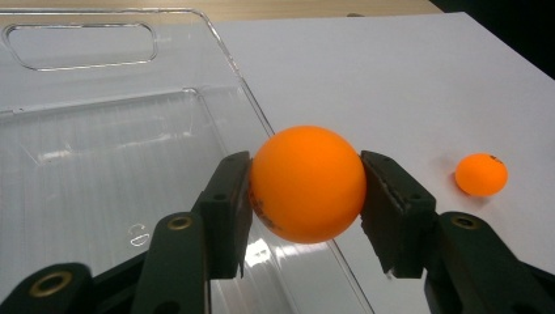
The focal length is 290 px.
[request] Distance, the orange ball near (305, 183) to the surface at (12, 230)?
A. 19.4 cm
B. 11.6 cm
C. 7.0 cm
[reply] A
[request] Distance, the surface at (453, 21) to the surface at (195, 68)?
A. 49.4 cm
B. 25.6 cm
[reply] A
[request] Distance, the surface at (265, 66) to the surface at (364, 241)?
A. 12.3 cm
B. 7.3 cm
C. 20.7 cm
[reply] C
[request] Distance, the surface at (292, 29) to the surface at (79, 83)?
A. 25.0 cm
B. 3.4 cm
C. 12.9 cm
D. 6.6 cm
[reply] A
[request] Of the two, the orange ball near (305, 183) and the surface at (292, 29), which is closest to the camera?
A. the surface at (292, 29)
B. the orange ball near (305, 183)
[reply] B
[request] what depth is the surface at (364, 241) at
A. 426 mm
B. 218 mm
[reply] B
